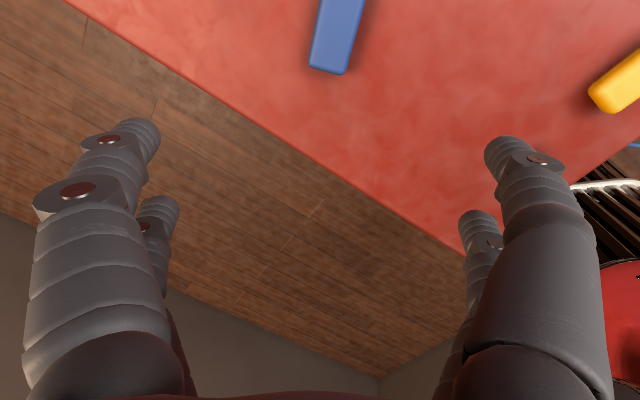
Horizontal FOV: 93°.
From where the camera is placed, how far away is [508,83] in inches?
15.42

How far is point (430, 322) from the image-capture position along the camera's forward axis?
1871mm

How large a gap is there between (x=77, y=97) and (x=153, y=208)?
1491mm

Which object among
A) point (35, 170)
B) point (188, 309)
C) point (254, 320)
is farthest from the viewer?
point (254, 320)

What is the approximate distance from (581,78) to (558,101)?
0.107 feet

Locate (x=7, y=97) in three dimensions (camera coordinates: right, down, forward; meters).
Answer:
(-1.290, -0.423, 1.260)

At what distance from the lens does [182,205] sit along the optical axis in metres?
1.51

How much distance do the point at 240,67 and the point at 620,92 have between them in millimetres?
468

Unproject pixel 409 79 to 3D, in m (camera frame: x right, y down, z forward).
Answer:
(0.117, -0.157, 0.398)

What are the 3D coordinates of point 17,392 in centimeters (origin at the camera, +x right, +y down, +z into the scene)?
(-121.8, 77.5, 123.0)

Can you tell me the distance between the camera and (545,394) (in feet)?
0.13

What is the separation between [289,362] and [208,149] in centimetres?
146.9

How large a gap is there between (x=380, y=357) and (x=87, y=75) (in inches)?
89.37

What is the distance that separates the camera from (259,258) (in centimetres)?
167.4

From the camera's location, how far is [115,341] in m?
0.04

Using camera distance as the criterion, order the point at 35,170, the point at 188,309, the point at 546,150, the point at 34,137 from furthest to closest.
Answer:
the point at 188,309
the point at 35,170
the point at 34,137
the point at 546,150

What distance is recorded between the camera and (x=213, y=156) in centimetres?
134.0

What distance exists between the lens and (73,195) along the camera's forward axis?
7.1 cm

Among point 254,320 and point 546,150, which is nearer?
point 546,150

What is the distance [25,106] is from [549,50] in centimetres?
177.3

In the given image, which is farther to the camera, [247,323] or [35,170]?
[247,323]

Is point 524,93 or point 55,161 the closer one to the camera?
point 524,93

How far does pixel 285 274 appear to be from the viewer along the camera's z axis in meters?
1.73
